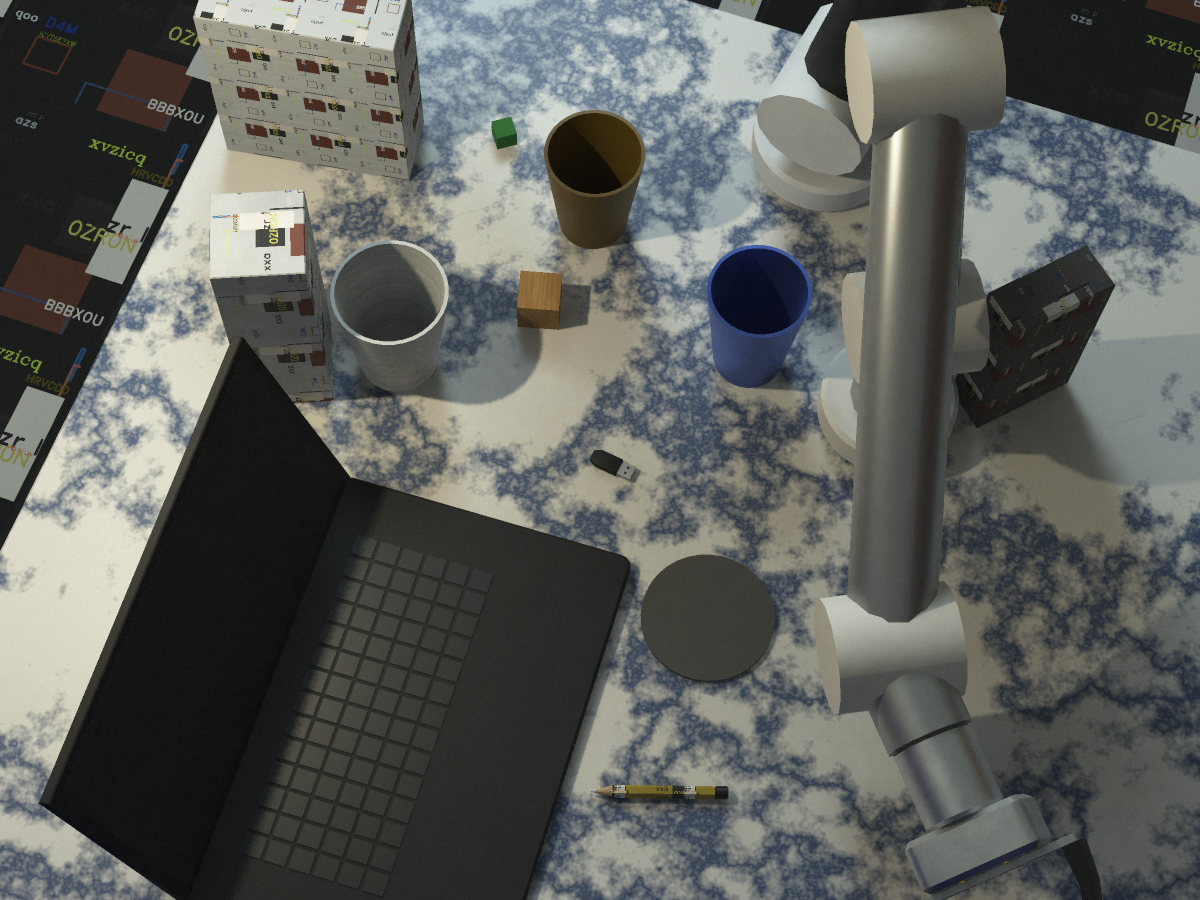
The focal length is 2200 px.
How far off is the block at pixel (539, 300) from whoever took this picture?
1.78 metres
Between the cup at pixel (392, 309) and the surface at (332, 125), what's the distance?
0.16 metres
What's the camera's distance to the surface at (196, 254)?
1.83 metres
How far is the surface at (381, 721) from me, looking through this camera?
1.66 metres
